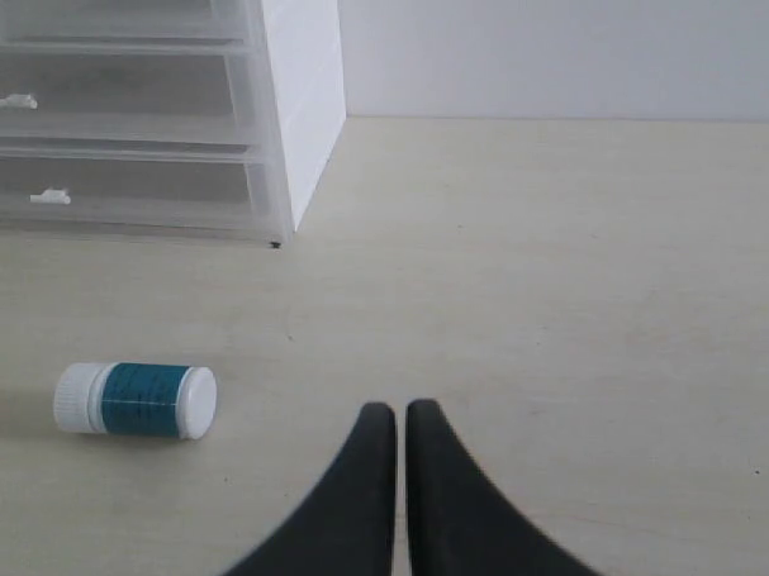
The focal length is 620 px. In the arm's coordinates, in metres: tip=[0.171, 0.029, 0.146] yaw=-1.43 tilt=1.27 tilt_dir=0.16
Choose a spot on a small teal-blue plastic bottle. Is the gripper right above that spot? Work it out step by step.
Small teal-blue plastic bottle: at (134, 401)
Where the gripper would land: below the image
Gap right in the image ≈ -0.133 m
Gap up in the image ≈ 0.132 m
Image right, in the arm's axes = (cos(yaw), sin(yaw)) = (cos(-1.43), sin(-1.43)) = (0.140, -0.990)
Image up, in the arm's axes = (-sin(yaw), cos(yaw)) = (0.990, 0.140)
Move = gap right · image right + gap up · image up = -0.133 · (0.140, -0.990) + 0.132 · (0.990, 0.140) = (0.112, 0.150) m
New position = tip + move = (0.171, 0.029) + (0.112, 0.150) = (0.283, 0.179) m
Distance to move = √(0.112² + 0.150²) = 0.187 m
Lined up (within 0.02 m)? 0.187 ≥ 0.02, so no
